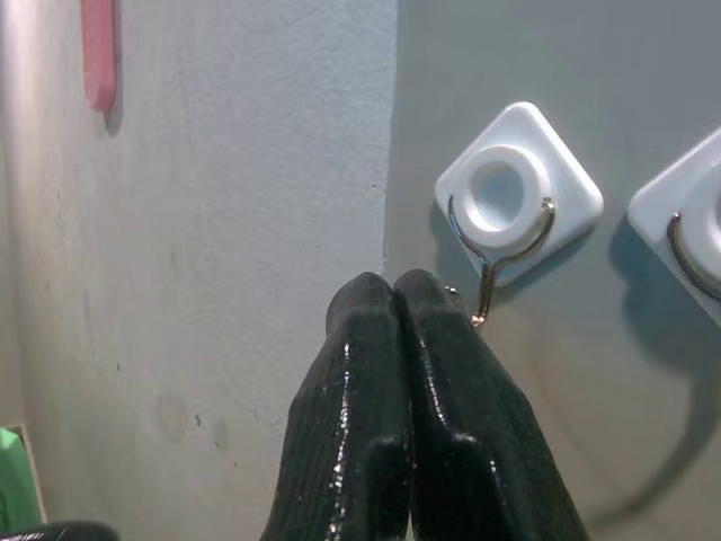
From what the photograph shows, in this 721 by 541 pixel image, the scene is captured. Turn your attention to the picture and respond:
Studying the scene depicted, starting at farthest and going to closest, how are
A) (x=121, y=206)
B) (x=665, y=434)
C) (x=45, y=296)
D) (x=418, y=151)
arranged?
(x=45, y=296) → (x=121, y=206) → (x=418, y=151) → (x=665, y=434)

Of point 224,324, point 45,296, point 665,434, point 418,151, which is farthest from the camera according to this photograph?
point 45,296

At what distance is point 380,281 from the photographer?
0.321ft

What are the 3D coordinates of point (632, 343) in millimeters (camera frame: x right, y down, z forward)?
(68, 20, 115)

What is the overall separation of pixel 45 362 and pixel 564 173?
1.039 meters

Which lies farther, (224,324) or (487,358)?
(224,324)

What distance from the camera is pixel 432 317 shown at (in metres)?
0.074

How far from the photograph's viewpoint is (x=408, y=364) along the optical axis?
70mm

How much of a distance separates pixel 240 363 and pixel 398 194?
6.66 inches

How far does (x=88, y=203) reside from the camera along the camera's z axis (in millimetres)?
585

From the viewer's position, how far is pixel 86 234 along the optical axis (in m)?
0.606

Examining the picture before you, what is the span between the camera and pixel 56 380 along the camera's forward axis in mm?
849

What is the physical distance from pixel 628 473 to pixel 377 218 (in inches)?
4.61

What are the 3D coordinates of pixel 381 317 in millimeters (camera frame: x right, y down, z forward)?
(3, 8, 75)

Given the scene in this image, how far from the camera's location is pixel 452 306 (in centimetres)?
8.0

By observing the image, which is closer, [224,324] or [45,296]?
[224,324]

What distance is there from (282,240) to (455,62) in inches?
5.04

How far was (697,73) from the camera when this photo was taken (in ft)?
0.338

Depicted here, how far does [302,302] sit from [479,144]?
12.5cm

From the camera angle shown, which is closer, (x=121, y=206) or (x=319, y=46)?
(x=319, y=46)

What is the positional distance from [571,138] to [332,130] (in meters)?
0.110

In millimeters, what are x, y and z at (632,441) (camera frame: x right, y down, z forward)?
(68, 44, 115)

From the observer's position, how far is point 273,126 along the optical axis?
243 millimetres
